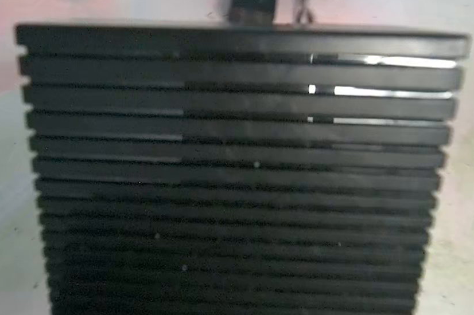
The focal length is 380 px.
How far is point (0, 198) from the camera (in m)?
0.246
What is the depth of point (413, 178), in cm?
5.8
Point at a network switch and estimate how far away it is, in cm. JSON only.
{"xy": [238, 177], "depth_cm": 5.9}
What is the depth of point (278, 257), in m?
0.064
